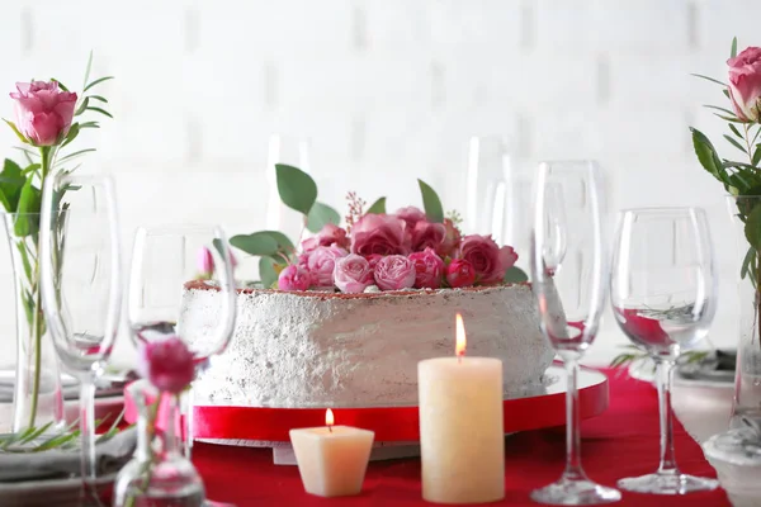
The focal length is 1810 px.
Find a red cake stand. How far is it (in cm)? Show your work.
Location: (396, 417)
Endpoints: (194, 429), (605, 398)
Apparent size = sqrt((605 - 194)^2 + (429 - 398)^2) = 412 px
Physical size: about 28.4 cm
Depth = focal length * physical size / apparent size = 1810 * 28.4 / 412 = 124.8 cm
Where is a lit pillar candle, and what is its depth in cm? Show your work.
Location: (462, 427)
Endpoints: (458, 314), (464, 502)
Apparent size = sqrt((464 - 458)^2 + (502 - 314)^2) = 188 px
Physical size: about 11.8 cm
Depth = focal length * physical size / apparent size = 1810 * 11.8 / 188 = 113.6 cm
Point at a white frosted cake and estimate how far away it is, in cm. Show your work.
Location: (360, 342)
Endpoints: (183, 327), (540, 335)
Apparent size = sqrt((540 - 183)^2 + (335 - 327)^2) = 357 px
Physical size: about 25.2 cm
Depth = focal length * physical size / apparent size = 1810 * 25.2 / 357 = 127.8 cm
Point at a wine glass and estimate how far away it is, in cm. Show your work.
Location: (570, 298)
Endpoints: (565, 164), (575, 503)
Apparent size = sqrt((575 - 565)^2 + (503 - 164)^2) = 339 px
Physical size: about 21.0 cm
Depth = focal length * physical size / apparent size = 1810 * 21.0 / 339 = 112.1 cm
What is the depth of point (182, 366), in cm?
102.9
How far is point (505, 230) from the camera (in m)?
1.413
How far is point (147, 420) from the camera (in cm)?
104.6
